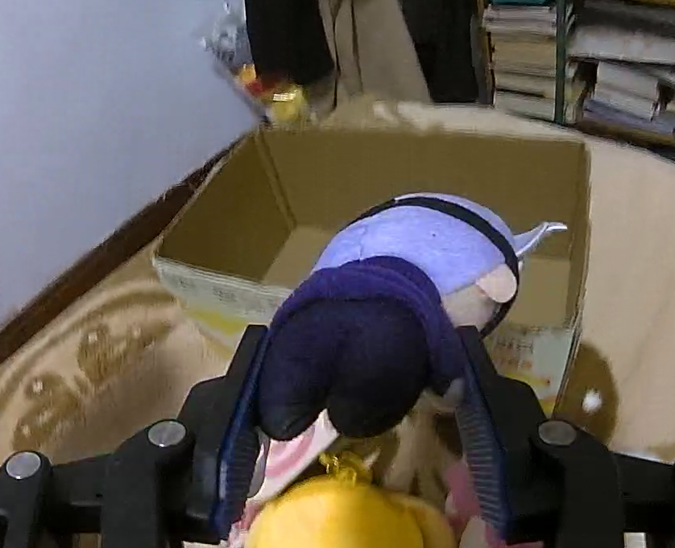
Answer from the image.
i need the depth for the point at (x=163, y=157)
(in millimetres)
1230

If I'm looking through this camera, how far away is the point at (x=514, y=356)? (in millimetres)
205

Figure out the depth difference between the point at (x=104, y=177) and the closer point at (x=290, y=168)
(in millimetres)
747

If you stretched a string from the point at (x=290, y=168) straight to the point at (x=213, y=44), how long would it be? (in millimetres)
871

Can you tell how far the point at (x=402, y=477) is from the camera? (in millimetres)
283

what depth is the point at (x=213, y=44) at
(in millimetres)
1077

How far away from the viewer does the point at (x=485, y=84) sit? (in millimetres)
1094

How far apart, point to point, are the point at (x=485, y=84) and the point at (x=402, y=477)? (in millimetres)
1044

